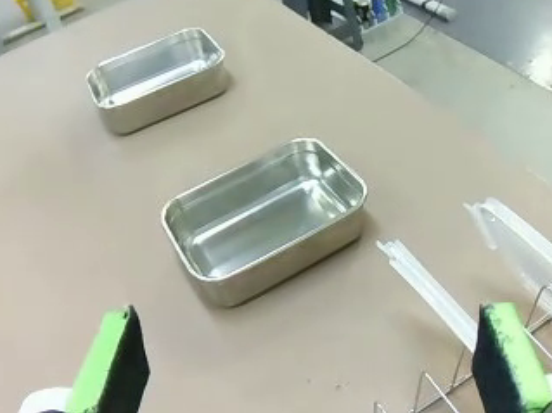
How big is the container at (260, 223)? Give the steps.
True size ~ 19.6 cm
Edges: (182, 263), (357, 176)
Size in the image = sqrt((357 - 182)**2 + (263 - 176)**2) = 195 px
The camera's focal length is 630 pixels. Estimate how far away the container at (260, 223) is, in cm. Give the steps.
Distance from the camera = focal length * true size / size in the image = 630 * 19.6 / 195 = 63.3 cm
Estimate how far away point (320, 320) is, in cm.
54.5
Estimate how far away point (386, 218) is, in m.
0.626
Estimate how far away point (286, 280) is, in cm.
58.9
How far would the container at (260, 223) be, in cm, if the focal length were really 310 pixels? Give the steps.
Distance from the camera = focal length * true size / size in the image = 310 * 19.6 / 195 = 31.2 cm
